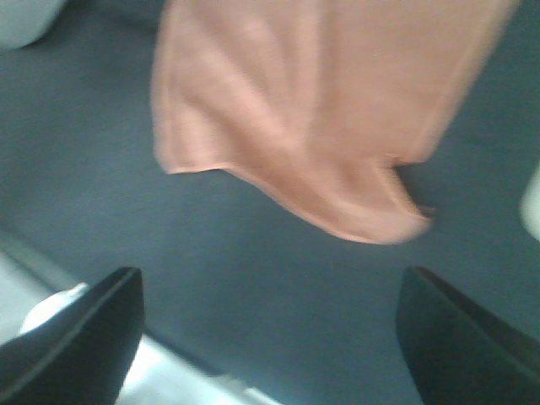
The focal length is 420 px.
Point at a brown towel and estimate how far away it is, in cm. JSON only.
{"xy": [305, 97], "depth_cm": 42.0}
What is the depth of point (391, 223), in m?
0.39
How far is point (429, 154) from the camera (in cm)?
39.0
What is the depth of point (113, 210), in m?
0.46
